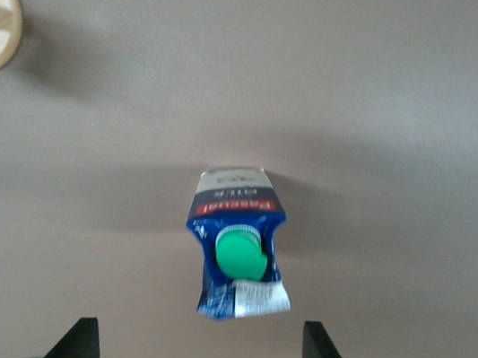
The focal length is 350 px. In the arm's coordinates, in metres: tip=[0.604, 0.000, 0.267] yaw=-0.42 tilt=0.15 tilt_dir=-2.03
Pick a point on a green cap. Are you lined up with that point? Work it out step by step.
Green cap: pixel (241, 260)
Going straight down, the gripper lands at: (208, 273)
Gap right in the image ≈ 0.023 m
Gap up in the image ≈ 0.013 m
Image right, in the arm's axes = (cos(yaw), sin(yaw)) = (cos(-0.42), sin(-0.42)) = (0.913, -0.408)
Image up, in the arm's axes = (-sin(yaw), cos(yaw)) = (0.408, 0.913)
Move = gap right × image right + gap up × image up = 0.023 × (0.913, -0.408) + 0.013 × (0.408, 0.913) = (0.026, 0.002) m
Goal = tip + move = (0.604, 0.000) + (0.026, 0.002) = (0.630, 0.002) m
Length of the move = √(0.026² + 0.002²) = 0.026 m
Lined up (within 0.02 m)? 0.026 ≥ 0.02, so no
